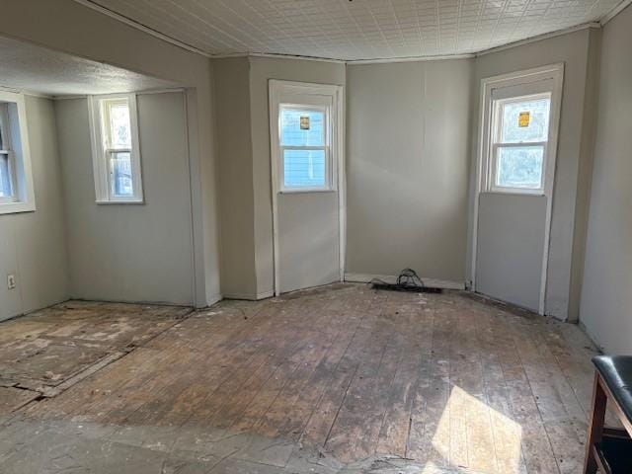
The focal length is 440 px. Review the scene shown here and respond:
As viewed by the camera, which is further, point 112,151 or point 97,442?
point 112,151

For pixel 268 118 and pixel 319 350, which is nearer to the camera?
pixel 319 350

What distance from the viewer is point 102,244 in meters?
4.56

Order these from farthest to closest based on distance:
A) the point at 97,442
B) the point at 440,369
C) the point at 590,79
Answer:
the point at 590,79
the point at 440,369
the point at 97,442

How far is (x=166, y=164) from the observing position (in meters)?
4.25

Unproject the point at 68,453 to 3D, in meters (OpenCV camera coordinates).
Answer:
(-1.19, 1.04, 2.13)

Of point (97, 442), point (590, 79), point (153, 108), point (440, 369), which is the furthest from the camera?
point (153, 108)

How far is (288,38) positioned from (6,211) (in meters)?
2.97

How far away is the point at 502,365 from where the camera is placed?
3018 mm

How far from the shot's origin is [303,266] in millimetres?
4859

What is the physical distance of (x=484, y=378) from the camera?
2.84m

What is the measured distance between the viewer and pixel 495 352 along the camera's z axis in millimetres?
3242

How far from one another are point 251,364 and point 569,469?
194 cm

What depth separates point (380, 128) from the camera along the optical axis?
4855 mm

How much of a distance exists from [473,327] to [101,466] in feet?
9.50

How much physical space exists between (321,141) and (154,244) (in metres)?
2.05

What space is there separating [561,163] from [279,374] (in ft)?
9.56

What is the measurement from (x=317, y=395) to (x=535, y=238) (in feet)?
8.46

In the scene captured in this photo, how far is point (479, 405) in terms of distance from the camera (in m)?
2.52

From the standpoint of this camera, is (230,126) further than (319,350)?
Yes

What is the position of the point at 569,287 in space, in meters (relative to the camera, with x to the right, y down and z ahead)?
(2.19, 0.44, 3.81)

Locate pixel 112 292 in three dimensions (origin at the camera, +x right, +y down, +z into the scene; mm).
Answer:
(-2129, 582, 4609)

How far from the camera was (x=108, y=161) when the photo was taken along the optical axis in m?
4.43
